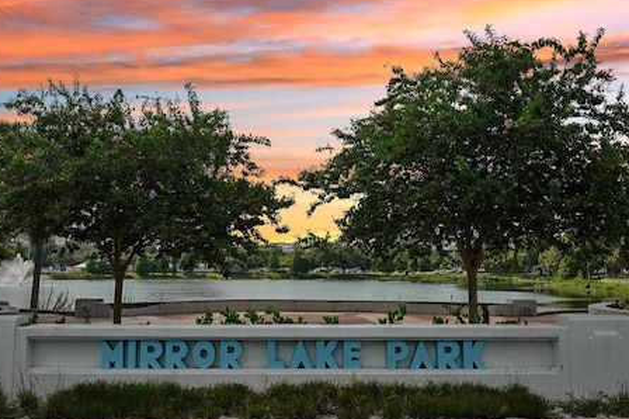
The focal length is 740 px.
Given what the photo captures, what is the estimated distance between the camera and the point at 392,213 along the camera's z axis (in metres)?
14.4

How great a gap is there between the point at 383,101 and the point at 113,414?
8.67m

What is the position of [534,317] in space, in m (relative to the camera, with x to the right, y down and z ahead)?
(7.90, 3.86, 27.17)

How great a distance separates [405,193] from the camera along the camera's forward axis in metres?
13.7

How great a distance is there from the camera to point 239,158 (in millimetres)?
15851

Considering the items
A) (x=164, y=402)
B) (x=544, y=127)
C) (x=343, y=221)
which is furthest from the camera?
(x=343, y=221)

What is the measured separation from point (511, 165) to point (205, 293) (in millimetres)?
49105

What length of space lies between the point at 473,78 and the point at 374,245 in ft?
12.8

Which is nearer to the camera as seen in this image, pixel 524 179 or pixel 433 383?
pixel 433 383

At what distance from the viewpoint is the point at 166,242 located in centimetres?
1500

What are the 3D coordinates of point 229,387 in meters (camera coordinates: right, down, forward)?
(-1.09, 2.27, 9.41)

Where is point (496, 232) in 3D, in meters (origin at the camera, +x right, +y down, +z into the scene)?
(3.54, 0.45, 14.64)

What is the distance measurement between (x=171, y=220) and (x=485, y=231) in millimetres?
6047

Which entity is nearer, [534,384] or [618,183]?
[534,384]

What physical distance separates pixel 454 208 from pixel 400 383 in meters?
5.11

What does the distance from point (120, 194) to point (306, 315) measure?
46.8 ft

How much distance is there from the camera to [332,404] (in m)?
9.19

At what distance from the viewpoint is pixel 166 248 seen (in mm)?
15201

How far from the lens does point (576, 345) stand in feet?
32.6

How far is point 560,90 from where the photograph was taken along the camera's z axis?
14.0m

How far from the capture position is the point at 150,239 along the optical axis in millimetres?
15664

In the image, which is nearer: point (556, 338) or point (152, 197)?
point (556, 338)

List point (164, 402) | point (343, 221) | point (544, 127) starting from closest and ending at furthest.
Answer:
point (164, 402)
point (544, 127)
point (343, 221)
